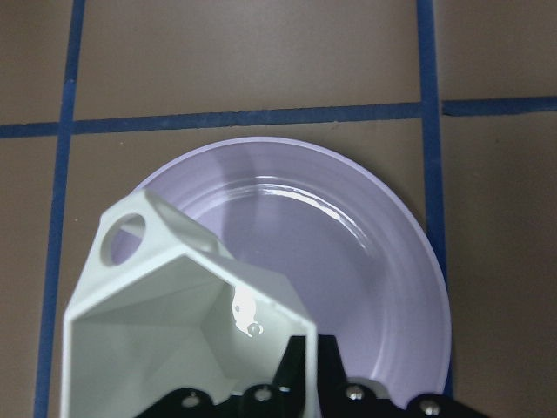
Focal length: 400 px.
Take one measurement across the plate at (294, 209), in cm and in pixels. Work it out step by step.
Physical size: about 16.2 cm
Opposite edges: (214, 144), (449, 354)
Size in pixels = sqrt((449 - 214)^2 + (354 - 144)^2) = 315 px
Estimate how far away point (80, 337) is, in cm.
13.5
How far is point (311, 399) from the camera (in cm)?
12.2
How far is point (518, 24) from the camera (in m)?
0.24
